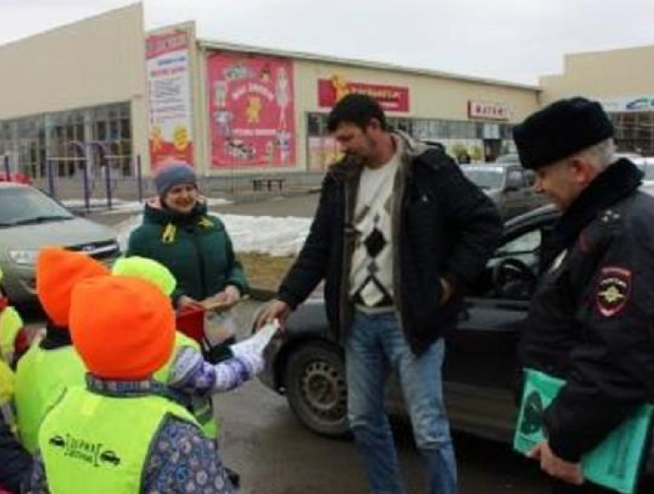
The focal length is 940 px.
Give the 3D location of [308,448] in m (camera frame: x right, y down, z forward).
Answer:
(-0.11, 1.18, 5.52)

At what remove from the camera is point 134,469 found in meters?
1.99

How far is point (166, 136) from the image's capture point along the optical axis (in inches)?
1254

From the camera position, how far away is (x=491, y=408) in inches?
188

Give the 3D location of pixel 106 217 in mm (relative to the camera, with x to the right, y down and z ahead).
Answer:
(-5716, -768, 24323)

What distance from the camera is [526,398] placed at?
2.64 meters

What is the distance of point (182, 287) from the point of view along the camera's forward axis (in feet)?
14.3

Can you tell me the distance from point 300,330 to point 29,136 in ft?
124

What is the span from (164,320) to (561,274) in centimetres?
107

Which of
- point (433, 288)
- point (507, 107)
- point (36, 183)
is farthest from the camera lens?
point (507, 107)

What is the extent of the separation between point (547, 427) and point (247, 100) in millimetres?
30463

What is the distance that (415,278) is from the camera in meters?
3.75

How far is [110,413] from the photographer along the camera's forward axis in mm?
2037

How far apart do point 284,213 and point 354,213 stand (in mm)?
19119

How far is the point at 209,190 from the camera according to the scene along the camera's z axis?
31340 mm

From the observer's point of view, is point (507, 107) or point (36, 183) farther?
point (507, 107)

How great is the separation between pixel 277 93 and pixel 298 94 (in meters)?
1.15

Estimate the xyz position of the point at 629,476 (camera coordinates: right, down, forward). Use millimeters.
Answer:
(768, 582, 2386)

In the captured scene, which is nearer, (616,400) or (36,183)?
(616,400)

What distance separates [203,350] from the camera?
161 inches

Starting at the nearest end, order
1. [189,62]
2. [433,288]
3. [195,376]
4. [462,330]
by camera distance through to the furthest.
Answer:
[195,376] < [433,288] < [462,330] < [189,62]

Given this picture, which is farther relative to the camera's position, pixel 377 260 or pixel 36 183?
pixel 36 183

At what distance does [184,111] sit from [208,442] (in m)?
29.6
